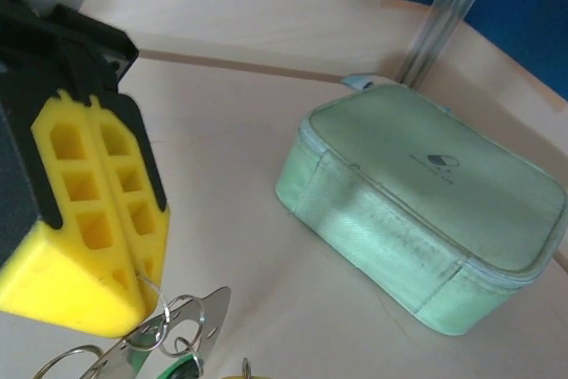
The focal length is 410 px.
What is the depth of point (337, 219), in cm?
40.0
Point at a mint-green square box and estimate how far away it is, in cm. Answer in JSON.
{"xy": [450, 220], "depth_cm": 35.5}
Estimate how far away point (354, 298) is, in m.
0.387
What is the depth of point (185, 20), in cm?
60.4
